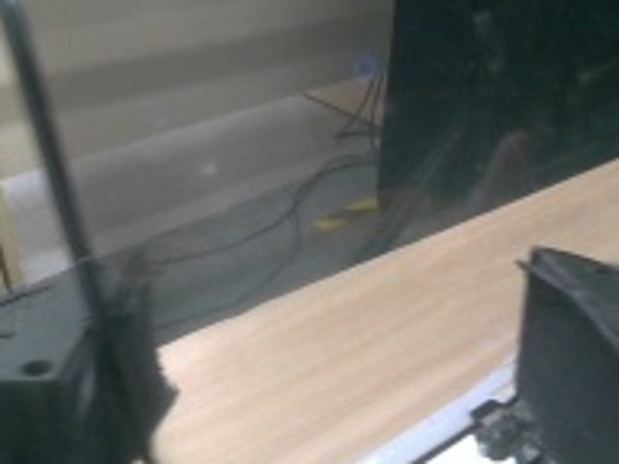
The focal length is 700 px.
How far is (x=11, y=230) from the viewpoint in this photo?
132.6 cm

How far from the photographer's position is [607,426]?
3.17 inches

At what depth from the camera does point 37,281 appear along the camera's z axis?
1.42 metres

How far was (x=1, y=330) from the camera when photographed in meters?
1.27

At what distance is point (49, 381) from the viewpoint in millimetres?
70

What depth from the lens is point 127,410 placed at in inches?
3.38

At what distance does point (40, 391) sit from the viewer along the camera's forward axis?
7.0 centimetres

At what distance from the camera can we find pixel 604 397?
0.267 feet
